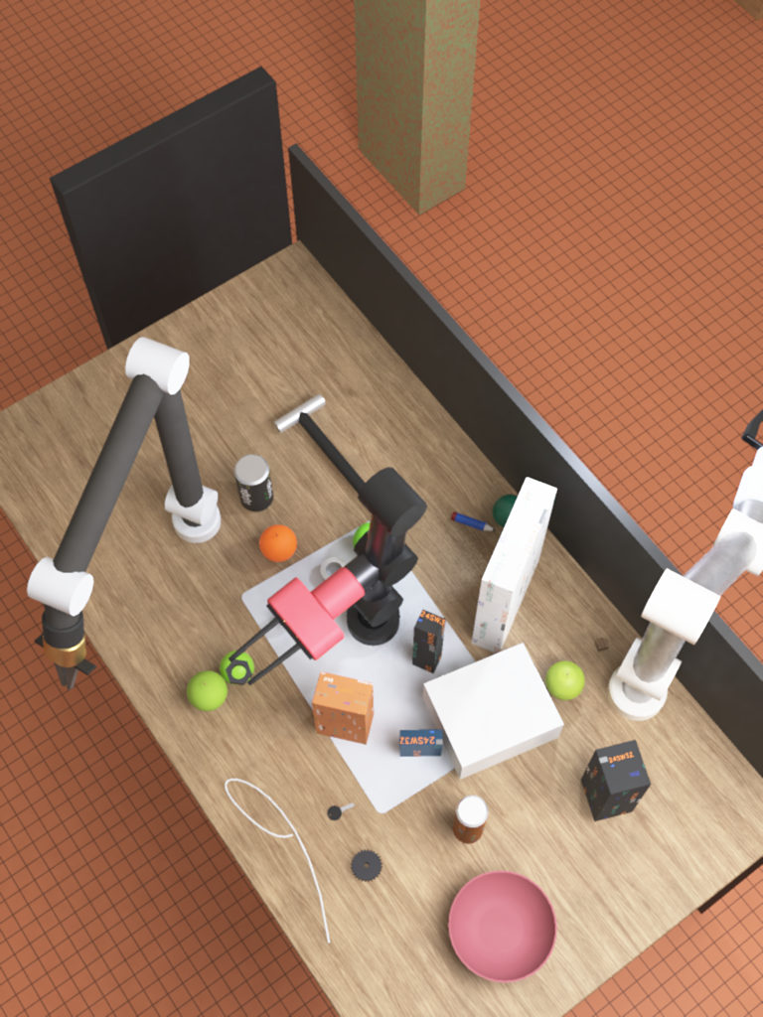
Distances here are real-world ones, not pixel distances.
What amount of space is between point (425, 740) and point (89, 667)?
0.587 metres

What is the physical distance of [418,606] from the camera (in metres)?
2.520

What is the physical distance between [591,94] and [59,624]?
2831 mm

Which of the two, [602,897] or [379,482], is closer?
[379,482]

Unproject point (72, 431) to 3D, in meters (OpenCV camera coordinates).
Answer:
(-0.621, -0.154, 2.693)

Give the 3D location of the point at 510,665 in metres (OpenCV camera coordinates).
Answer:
(0.228, 0.279, 2.382)

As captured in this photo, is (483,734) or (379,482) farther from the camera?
(483,734)

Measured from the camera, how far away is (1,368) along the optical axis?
377.8 cm

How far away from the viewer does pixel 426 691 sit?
2.369 meters

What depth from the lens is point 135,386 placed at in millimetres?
2091

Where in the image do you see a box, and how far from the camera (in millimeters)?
(492, 710), 2345 millimeters

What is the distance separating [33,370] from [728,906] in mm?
2311

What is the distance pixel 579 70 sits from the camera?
4.267 m

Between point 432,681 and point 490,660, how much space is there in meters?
0.110

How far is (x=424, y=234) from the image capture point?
3.981 meters

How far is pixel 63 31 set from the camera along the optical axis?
14.264ft

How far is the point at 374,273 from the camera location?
8.635 feet

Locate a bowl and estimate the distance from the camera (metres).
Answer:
(503, 926), 2.261 metres

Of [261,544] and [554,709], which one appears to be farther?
[261,544]
